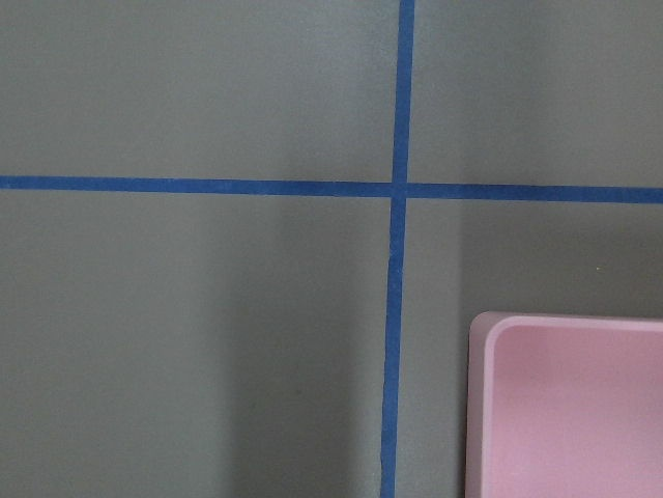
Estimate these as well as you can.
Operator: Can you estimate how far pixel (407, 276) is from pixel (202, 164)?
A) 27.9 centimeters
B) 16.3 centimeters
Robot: B) 16.3 centimeters
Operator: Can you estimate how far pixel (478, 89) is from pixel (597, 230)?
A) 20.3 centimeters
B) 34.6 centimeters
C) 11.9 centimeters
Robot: C) 11.9 centimeters
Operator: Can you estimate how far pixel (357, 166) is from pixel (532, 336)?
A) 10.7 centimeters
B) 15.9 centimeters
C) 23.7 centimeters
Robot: B) 15.9 centimeters
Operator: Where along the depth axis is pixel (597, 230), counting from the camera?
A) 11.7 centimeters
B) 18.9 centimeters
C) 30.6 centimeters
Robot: C) 30.6 centimeters
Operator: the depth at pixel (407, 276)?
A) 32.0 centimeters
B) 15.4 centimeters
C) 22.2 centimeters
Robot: A) 32.0 centimeters
